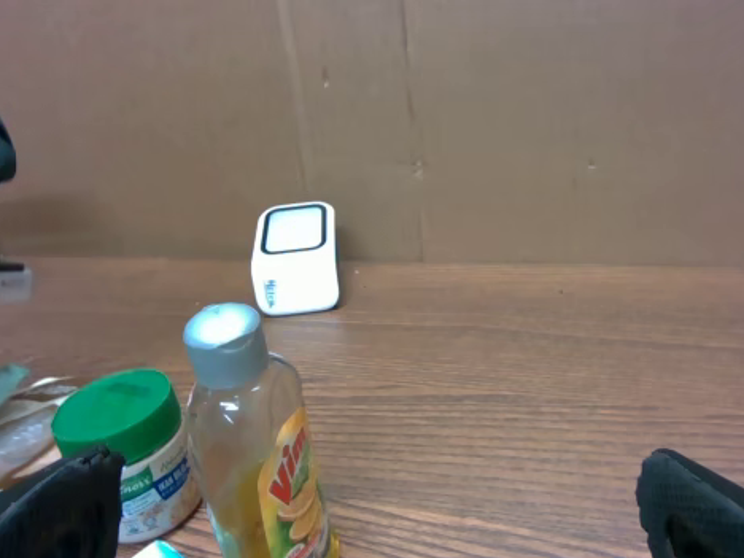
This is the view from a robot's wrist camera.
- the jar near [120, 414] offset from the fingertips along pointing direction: 16.0 centimeters.
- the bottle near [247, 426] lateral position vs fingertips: Left by 6.1 centimeters.
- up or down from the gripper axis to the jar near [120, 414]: Down.
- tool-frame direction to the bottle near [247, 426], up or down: Down.
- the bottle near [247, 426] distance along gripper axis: 9.6 centimeters.
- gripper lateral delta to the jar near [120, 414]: Left by 15.5 centimeters.
